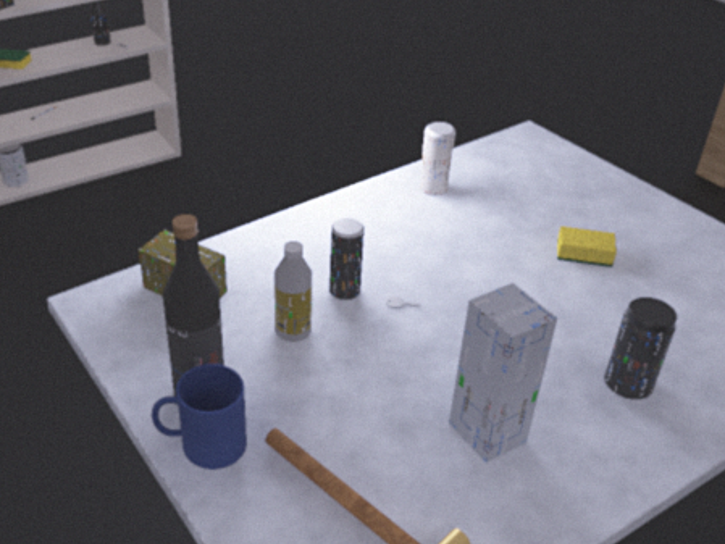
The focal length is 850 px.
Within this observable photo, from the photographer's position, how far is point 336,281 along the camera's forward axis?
4.513 feet

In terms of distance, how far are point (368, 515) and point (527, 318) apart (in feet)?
0.996

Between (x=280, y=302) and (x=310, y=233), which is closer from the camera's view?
(x=280, y=302)

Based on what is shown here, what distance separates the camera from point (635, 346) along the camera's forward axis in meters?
1.205

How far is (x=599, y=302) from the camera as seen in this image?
1433 millimetres

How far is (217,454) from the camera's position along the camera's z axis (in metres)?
1.096

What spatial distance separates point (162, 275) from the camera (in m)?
1.350

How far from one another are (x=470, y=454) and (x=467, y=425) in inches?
1.53

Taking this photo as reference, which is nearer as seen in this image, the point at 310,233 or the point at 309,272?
the point at 309,272

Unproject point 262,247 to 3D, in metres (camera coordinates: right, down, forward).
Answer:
(-0.178, -0.043, 1.501)

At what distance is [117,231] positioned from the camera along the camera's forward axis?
2647 millimetres

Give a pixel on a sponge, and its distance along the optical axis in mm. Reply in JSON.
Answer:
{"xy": [586, 246], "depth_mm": 1496}

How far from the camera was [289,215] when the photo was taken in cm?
158.5

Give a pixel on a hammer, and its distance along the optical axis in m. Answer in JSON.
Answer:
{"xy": [378, 523], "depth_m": 1.041}

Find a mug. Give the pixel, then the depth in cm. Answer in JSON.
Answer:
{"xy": [209, 430], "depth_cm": 106.6}

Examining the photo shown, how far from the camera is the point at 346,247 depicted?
132.9 cm

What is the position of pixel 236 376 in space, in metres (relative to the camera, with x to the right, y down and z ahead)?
(-0.165, 0.138, 1.106)

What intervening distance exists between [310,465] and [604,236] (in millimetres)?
706

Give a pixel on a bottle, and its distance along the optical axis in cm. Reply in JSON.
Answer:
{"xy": [191, 305], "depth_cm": 107.5}

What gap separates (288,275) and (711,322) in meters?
0.668
